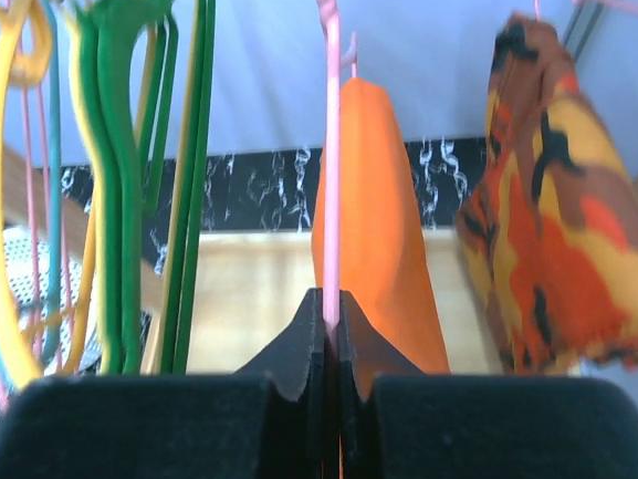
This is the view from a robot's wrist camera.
Prompt: I'm wondering how far the spot at [254, 68] is from the spot at [139, 3]. (in centimetres)
Response: 41 cm

Prompt: Please give distance of the spot at [242, 123] from the spot at [191, 172]. (in centimetres)
Response: 44 cm

Prompt: What's the depth to the spot at [242, 123] in centimetres?
Response: 73 cm

Prompt: What distance separates the spot at [139, 3] from the camera in centimetres?
Response: 24 cm

Prompt: Could you estimate how far the spot at [432, 164] is from the camera in centimetres?
Response: 74 cm

